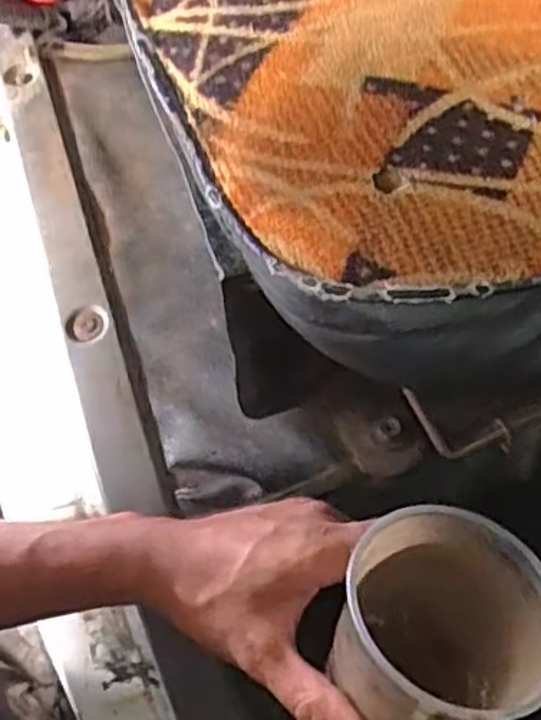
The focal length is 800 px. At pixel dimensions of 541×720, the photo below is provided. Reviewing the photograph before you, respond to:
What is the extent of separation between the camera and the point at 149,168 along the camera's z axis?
1.910 ft

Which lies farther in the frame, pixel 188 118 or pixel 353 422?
pixel 353 422

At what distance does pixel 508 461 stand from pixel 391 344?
0.620 ft

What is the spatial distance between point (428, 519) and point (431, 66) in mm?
196

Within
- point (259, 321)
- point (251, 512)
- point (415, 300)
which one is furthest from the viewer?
point (251, 512)

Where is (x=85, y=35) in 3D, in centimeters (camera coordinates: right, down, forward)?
(-15.6, -27.5, 66.7)

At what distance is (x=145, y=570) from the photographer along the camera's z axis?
40.2 cm

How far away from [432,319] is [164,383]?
0.795 ft

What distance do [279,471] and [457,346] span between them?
193 mm

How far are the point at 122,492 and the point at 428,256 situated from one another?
266 mm

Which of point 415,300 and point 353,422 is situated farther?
point 353,422

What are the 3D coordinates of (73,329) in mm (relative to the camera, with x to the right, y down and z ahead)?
(-125, -20, 507)

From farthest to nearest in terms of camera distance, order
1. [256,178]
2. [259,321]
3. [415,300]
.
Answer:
[259,321], [256,178], [415,300]

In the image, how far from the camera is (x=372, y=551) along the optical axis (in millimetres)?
361

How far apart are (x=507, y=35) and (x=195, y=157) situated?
137 millimetres

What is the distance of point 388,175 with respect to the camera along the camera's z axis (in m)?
0.295

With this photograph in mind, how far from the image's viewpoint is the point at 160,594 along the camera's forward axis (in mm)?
402

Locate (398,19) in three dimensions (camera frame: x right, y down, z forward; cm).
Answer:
(5.4, -14.4, 33.5)

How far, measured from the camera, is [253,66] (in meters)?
0.333

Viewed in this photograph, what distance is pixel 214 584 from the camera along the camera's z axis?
39.2 cm

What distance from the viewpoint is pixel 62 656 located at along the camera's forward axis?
0.504m

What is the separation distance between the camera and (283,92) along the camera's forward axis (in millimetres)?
321
